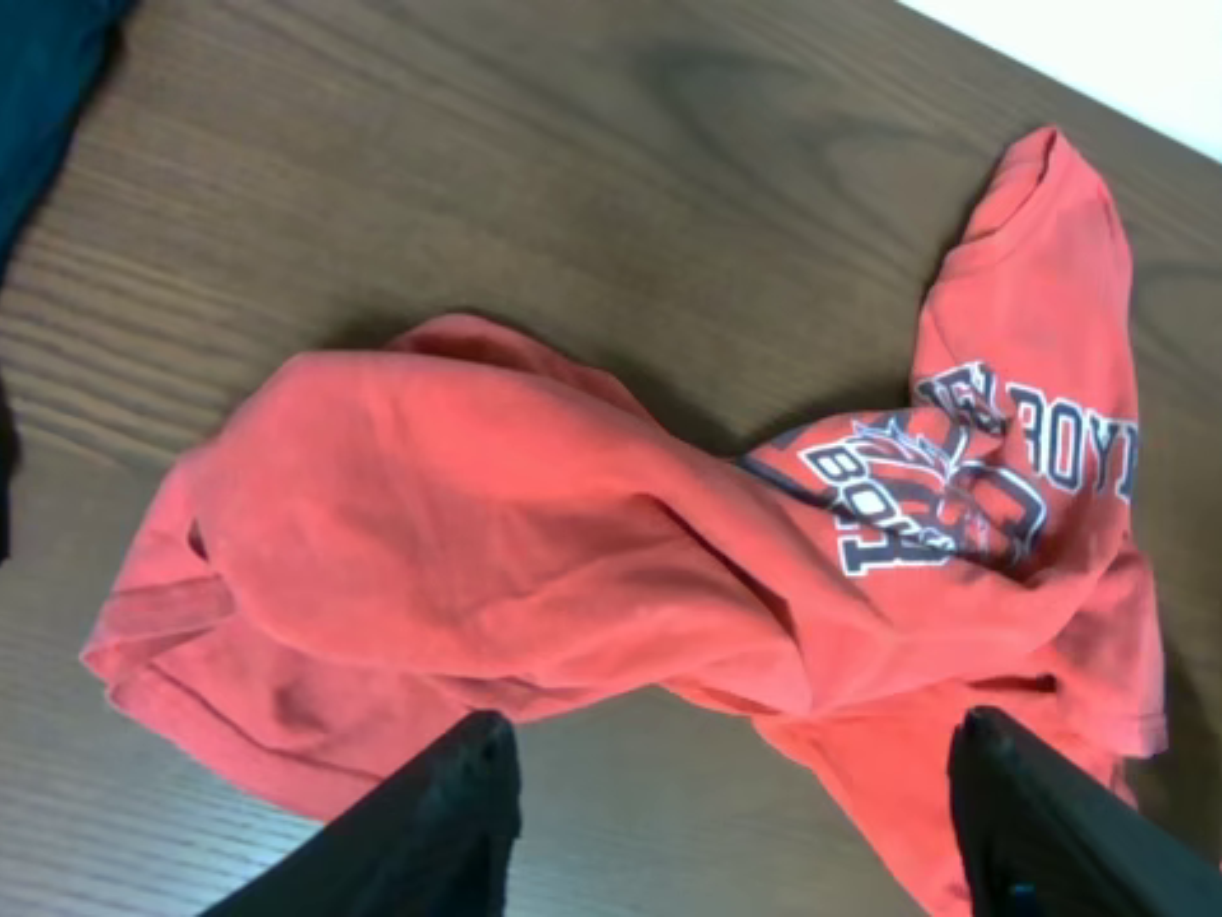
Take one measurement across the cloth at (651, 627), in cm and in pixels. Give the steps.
Physical size ~ 42.2 cm
Endpoints: (206, 763), (1132, 482)
Size in pixels = sqrt((1132 - 206)**2 + (763 - 482)**2) = 968 px
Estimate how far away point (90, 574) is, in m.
0.318
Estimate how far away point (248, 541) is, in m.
0.295
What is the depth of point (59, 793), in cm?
30.6
